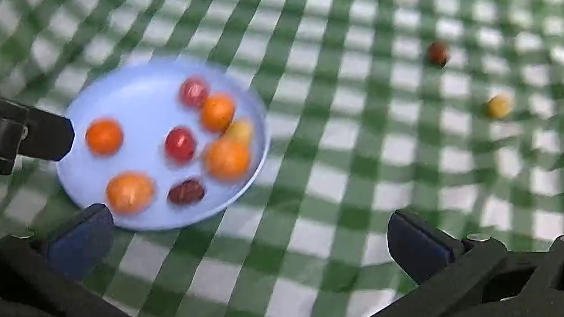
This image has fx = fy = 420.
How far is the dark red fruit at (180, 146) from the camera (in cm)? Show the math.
Actual size ≈ 3.4 cm
Endpoints: (180, 126), (180, 163)
Size in the image = 163 - 126 = 37 px
Depth = focal length * actual size / size in the image = 420 * 3.4 / 37 = 38.6 cm
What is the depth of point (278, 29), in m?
0.534
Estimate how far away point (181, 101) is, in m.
0.429
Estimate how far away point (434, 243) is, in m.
0.100
